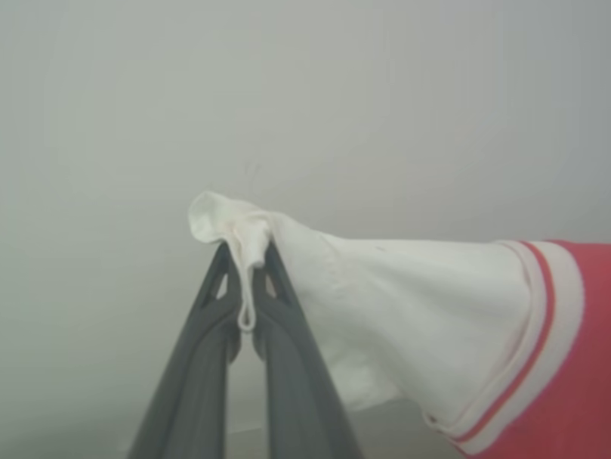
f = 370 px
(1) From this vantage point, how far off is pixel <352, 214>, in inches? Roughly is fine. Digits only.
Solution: 17
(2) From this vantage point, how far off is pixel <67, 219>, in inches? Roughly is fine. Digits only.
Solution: 15
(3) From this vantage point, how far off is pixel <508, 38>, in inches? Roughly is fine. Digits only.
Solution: 15
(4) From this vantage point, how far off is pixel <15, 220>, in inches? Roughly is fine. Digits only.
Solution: 14
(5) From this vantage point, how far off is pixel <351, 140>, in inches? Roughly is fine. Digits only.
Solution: 15
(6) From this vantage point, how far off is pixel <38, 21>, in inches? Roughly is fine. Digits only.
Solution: 11
